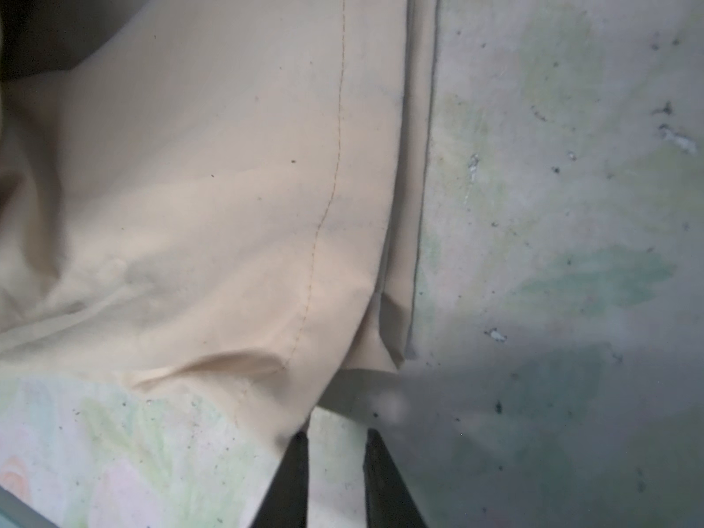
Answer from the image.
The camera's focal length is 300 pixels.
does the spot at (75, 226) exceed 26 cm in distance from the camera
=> No.
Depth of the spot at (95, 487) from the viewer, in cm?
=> 13.6 cm.
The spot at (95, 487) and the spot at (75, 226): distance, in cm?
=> 12.1 cm.
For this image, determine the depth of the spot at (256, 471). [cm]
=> 11.8 cm.
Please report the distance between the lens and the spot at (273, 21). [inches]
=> 5.0 in.
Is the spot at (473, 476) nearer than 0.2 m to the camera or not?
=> Yes.
